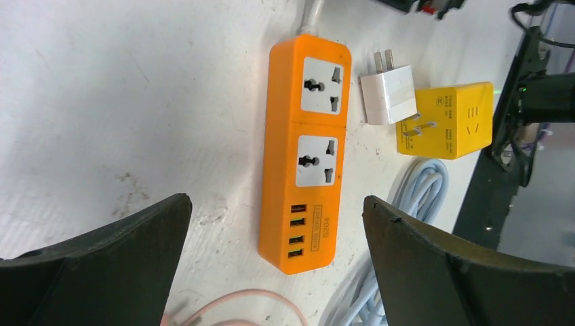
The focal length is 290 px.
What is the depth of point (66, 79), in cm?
14.7
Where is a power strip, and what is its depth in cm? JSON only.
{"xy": [310, 60], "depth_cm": 18.3}
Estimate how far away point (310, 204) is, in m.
0.201
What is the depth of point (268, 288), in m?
0.230
